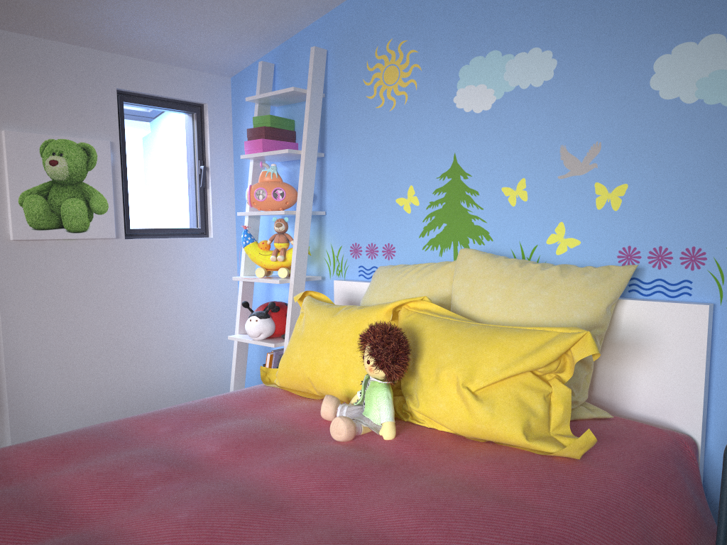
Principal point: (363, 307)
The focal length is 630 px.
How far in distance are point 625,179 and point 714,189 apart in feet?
0.88

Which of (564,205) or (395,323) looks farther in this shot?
(564,205)

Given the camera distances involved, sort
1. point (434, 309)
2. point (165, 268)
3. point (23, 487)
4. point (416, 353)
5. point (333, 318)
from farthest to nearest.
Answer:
1. point (165, 268)
2. point (333, 318)
3. point (434, 309)
4. point (416, 353)
5. point (23, 487)

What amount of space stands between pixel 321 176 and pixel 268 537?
81.5 inches

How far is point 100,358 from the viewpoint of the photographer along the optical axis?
2.93 m

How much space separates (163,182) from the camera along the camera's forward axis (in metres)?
3.17

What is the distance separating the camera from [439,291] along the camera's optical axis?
2241 mm

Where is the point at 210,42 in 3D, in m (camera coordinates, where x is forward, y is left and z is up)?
(2.93, 0.71, 1.23)

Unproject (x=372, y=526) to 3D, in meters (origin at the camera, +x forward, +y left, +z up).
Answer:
(1.23, -0.02, -0.43)

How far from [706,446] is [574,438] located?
0.64 meters

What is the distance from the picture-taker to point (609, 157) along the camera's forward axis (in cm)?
209

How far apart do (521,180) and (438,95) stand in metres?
0.51

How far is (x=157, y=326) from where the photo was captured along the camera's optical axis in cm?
313

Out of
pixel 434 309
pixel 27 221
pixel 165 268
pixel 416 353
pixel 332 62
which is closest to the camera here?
pixel 416 353

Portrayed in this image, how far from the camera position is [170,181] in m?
3.19

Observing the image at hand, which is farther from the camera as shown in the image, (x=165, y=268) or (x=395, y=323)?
(x=165, y=268)

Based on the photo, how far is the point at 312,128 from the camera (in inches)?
111

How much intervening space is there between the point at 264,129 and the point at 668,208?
1762 mm

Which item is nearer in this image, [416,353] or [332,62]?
[416,353]

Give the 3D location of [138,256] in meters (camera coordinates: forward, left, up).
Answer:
(3.03, 1.08, 0.24)

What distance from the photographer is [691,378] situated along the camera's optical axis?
1.91 m

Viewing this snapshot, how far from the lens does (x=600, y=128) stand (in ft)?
6.89

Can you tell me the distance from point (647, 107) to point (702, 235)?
17.5 inches
